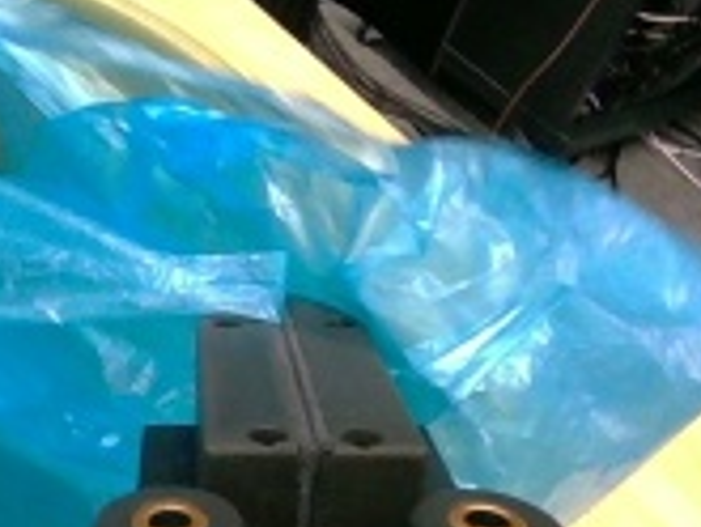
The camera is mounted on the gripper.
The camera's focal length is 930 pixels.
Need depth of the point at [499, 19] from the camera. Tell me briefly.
The depth is 1.64 metres.

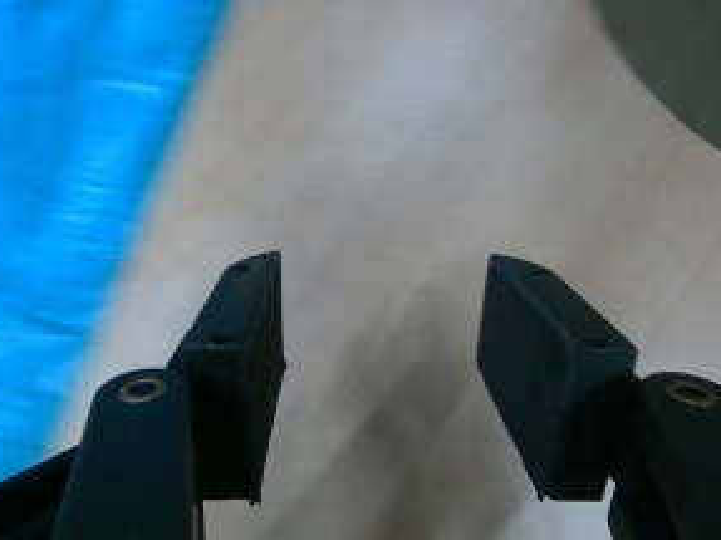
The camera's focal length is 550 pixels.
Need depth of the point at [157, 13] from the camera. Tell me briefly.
The depth is 0.16 metres.

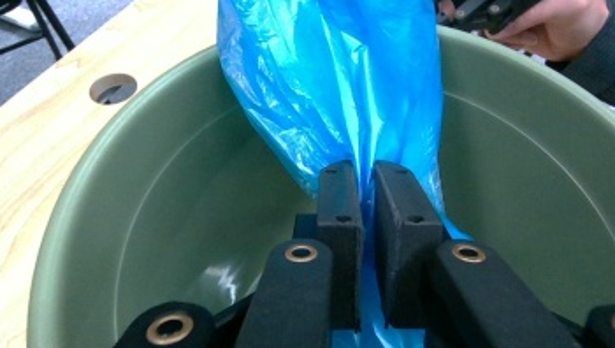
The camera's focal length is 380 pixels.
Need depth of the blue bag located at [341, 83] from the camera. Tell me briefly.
The depth is 0.13 metres.

